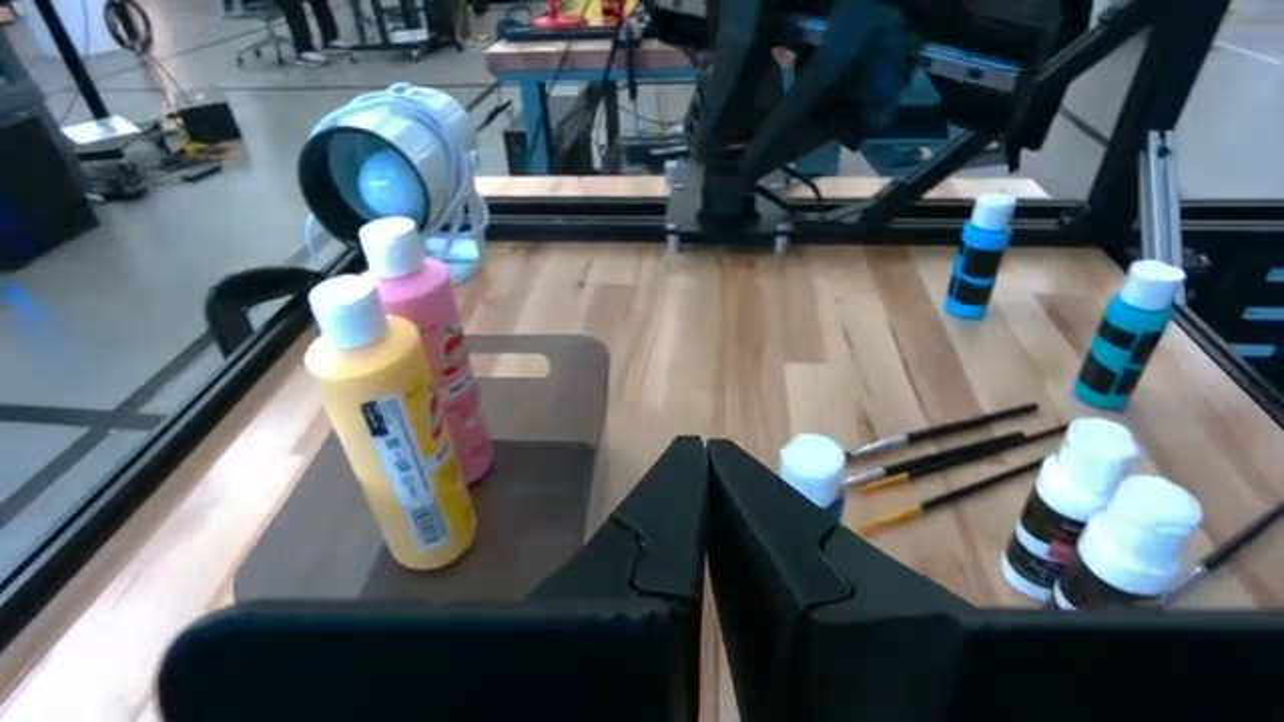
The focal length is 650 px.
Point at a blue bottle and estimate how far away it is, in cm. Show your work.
Location: (1138, 309)
Edges: (1091, 403), (1164, 263)
Size in pixels = sqrt((1164 - 1091)^2 + (403 - 263)^2) = 158 px
Physical size: about 10.2 cm
Distance from the camera = focal length * physical size / size in pixels = 650 * 10.2 / 158 = 42.0 cm
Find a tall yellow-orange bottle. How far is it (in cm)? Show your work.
Location: (368, 362)
Edges: (342, 442), (437, 399)
Size in pixels = sqrt((437 - 342)^2 + (442 - 399)^2) = 104 px
Physical size: about 4.6 cm
Distance from the camera = focal length * physical size / size in pixels = 650 * 4.6 / 104 = 28.7 cm
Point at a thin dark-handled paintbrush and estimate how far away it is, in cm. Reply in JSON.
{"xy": [966, 424], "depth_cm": 43.3}
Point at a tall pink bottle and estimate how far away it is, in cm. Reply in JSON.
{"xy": [412, 277], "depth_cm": 33.2}
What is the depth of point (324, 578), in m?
0.353
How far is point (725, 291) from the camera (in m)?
0.598
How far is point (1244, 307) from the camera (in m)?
0.640
